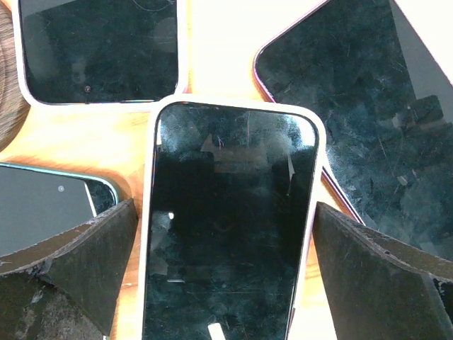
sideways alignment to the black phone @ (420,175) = Right: 9cm
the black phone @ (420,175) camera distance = 14cm
